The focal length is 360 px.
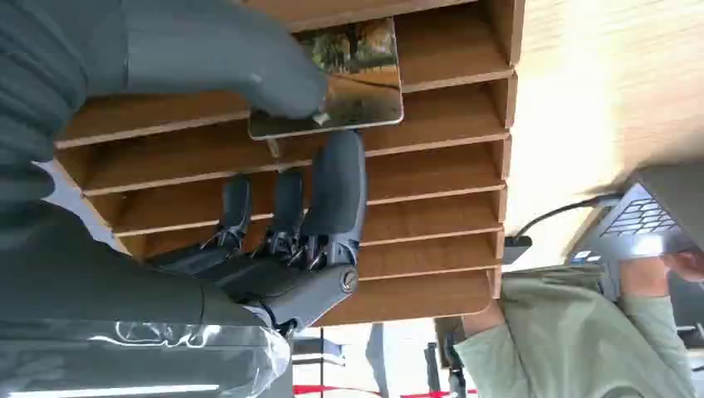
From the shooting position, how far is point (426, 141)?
0.17 metres

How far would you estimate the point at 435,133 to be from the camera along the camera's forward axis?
170 millimetres

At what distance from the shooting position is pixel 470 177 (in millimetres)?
186

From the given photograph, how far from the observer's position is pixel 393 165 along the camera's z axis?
199 millimetres

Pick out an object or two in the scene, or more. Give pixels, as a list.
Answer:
- picture card (361, 75)
- box (449, 166)

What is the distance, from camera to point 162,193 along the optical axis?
0.706 ft

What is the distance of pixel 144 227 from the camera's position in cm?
20.5

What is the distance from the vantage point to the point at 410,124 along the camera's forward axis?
0.17m

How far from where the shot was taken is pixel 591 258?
0.53 metres
